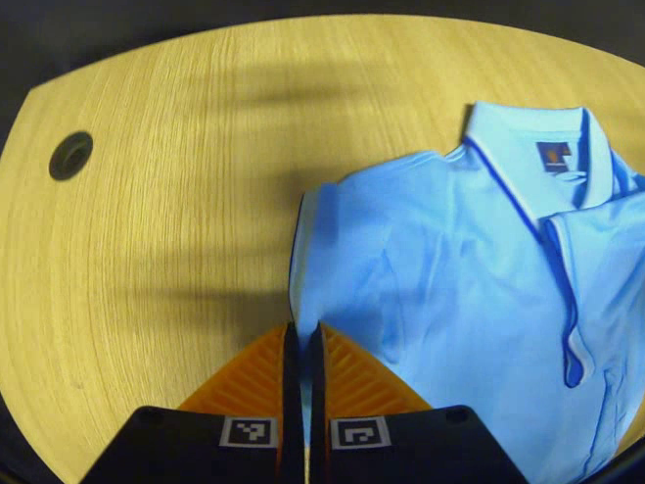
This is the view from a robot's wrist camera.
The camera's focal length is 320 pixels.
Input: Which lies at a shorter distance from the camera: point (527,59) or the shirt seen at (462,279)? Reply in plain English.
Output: The shirt seen at (462,279) is the nearer one.
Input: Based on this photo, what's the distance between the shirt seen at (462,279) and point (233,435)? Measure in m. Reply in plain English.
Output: Estimated: 0.168 m.
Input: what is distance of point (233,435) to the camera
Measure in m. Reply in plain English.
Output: About 0.064 m.
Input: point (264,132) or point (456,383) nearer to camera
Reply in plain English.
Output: Point (456,383), by the look of it.
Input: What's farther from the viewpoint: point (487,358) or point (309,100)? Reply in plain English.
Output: The farther one is point (309,100).
